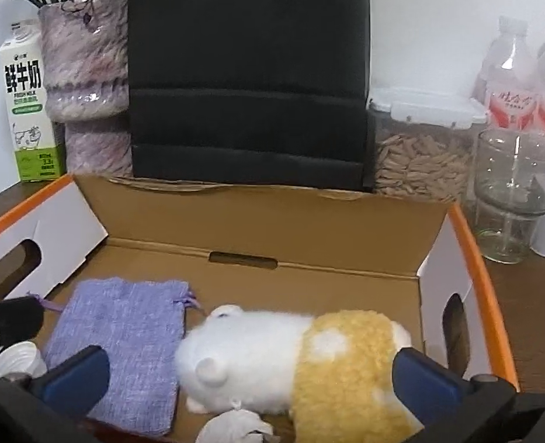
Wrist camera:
For this image, determine the depth of the cardboard box at x=439, y=235.
a. 13 inches
b. 8 inches
Answer:
a. 13 inches
For this image, determine the depth of the surface at x=517, y=152.
a. 15 inches
b. 9 inches
c. 5 inches
d. 3 inches
Answer:
a. 15 inches
For this image, determine the depth of the surface at x=494, y=31.
a. 17 inches
b. 32 inches
Answer:
a. 17 inches
For this image, determine the depth of the surface at x=153, y=241.
a. 8 inches
b. 2 inches
c. 4 inches
d. 15 inches
Answer:
d. 15 inches
For this image, determine the depth of the surface at x=241, y=58.
a. 76 inches
b. 35 inches
c. 7 inches
d. 16 inches
Answer:
d. 16 inches
